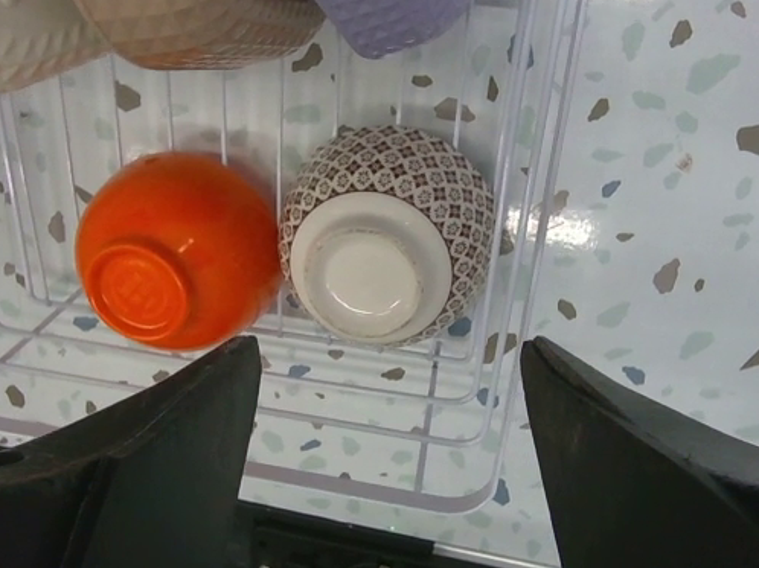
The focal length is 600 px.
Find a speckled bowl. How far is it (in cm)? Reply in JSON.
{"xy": [386, 223], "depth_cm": 26.0}
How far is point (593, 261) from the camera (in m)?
0.329
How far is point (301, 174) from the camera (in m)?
0.290
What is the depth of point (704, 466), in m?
0.069
